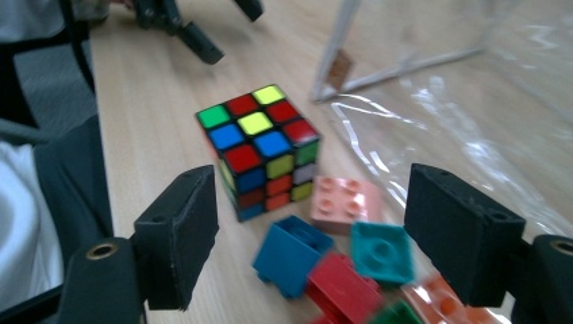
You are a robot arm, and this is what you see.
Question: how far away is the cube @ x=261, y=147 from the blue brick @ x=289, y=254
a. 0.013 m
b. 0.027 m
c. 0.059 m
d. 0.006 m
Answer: c.

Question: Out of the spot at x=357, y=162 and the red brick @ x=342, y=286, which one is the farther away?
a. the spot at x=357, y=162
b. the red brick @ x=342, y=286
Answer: a.

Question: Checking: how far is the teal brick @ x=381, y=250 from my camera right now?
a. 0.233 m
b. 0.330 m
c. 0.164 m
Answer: c.

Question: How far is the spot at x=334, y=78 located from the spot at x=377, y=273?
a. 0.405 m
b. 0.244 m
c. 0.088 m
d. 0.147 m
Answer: d.

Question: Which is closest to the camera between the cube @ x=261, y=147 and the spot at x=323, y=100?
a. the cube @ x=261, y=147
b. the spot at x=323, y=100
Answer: a.

